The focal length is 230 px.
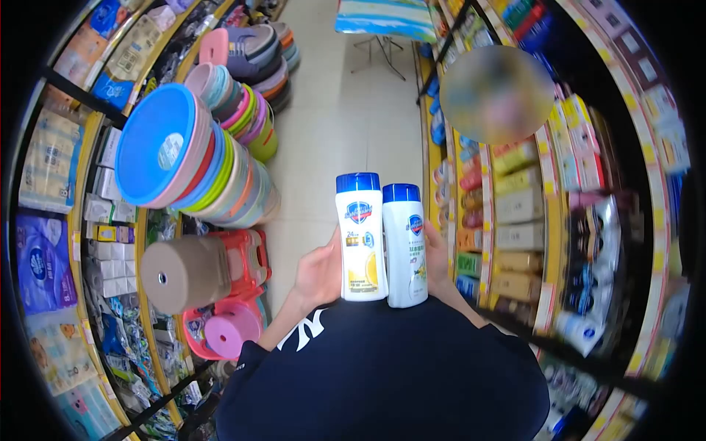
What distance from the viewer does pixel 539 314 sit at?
327 millimetres

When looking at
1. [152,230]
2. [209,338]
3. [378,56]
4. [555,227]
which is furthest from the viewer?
[378,56]

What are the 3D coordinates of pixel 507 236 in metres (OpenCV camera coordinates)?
(0.438, 0.030, 0.515)

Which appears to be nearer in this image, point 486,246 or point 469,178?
point 486,246

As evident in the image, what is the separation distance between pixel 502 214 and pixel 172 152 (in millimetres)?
1000

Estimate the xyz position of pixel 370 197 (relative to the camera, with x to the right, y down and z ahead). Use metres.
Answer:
(0.024, -0.033, 0.266)

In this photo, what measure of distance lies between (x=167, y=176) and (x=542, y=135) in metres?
0.888

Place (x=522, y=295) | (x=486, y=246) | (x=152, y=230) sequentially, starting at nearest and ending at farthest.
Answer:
(x=522, y=295)
(x=486, y=246)
(x=152, y=230)

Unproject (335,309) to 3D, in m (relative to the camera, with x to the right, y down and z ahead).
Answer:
(-0.017, 0.100, 0.257)

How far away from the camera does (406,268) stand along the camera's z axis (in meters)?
0.261

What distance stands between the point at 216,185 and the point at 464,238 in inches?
34.76

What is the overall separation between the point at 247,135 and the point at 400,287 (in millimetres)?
1007

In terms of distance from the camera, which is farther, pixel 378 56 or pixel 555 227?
pixel 378 56

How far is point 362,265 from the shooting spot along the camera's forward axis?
0.842 ft

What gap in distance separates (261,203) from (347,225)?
798 mm

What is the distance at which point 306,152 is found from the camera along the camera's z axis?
1.397 m

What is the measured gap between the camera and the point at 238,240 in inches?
38.47

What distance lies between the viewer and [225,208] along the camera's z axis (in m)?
0.741

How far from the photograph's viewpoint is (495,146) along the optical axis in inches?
22.92

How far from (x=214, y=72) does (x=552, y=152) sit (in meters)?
1.110

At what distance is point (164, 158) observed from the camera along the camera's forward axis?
496 millimetres

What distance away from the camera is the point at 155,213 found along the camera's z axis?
2.404 ft

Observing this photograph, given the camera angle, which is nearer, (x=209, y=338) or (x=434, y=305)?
(x=434, y=305)
